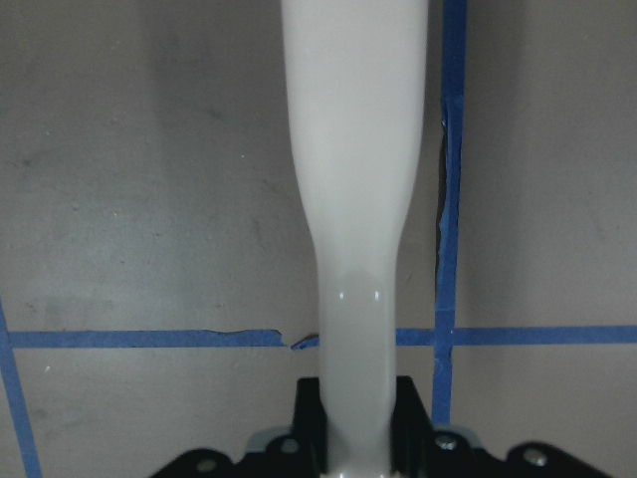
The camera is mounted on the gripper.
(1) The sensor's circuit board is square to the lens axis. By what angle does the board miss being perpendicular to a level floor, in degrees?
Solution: Around 74 deg
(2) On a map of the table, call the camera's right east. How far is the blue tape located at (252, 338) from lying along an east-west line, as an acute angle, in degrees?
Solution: Around 2 deg
